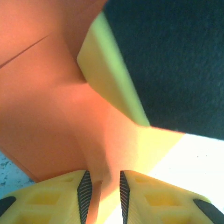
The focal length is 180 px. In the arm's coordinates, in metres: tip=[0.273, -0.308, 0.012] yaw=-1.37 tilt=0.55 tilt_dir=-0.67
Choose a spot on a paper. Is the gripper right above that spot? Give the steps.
Paper: pixel (36, 93)
Going straight down, the gripper lands at: (101, 176)
Error right in the picture ≈ -0.031 m
Error up in the picture ≈ 0.044 m
Picture right, in the arm's axes = (cos(yaw), sin(yaw)) = (cos(-1.37), sin(-1.37)) = (0.199, -0.980)
Picture up, in the arm's axes = (-sin(yaw), cos(yaw)) = (0.980, 0.199)
Move = error right * picture right + error up * picture up = -0.031 * (0.199, -0.980) + 0.044 * (0.980, 0.199) = (0.037, 0.039) m
Target = tip + move = (0.273, -0.308) + (0.037, 0.039) = (0.310, -0.269) m
Length of the move = sqrt(0.037^2 + 0.039^2) = 0.054 m
Lined up (within 0.02 m)? 0.054 >= 0.02, so no
